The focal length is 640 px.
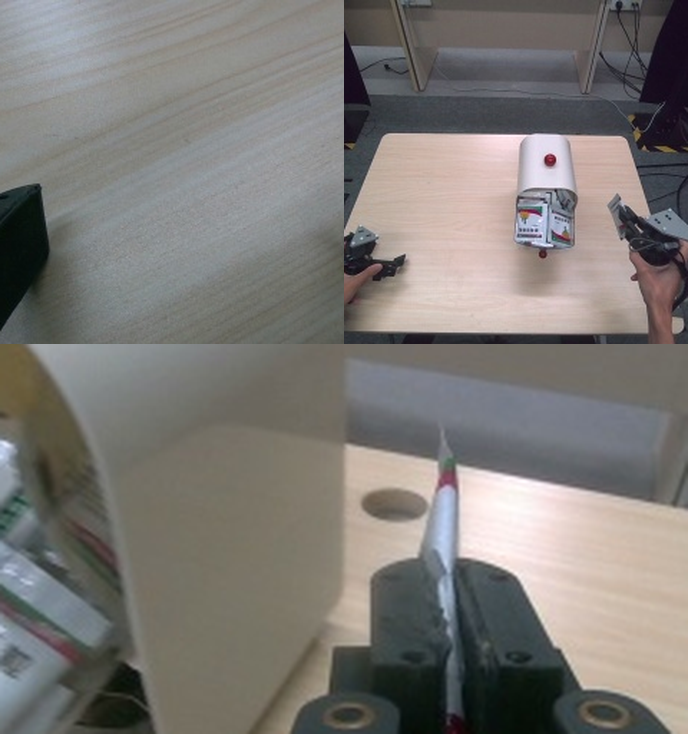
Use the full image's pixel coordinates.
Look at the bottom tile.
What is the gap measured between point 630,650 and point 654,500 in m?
1.50

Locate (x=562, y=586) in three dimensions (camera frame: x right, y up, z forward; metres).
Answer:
(0.136, -0.029, 0.389)

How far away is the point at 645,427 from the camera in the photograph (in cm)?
207.6

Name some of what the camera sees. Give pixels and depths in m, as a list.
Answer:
- cream cover [198, 436]: 0.183 m

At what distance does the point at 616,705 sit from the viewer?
0.07 m

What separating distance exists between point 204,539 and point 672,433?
5.653 feet

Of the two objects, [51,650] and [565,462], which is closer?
[51,650]

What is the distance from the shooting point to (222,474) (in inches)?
7.87

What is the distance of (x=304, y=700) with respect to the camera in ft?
1.02

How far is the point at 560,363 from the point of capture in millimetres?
1451

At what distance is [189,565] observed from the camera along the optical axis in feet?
0.64

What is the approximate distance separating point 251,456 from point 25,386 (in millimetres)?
100

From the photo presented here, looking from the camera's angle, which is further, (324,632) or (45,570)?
(324,632)

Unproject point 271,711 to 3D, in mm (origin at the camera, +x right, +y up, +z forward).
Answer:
(-34, -83, 304)

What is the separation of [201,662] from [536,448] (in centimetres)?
188.1

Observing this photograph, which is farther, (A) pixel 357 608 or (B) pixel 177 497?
(A) pixel 357 608

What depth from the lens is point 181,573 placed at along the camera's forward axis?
19.0 centimetres

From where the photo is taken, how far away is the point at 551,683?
0.07 metres
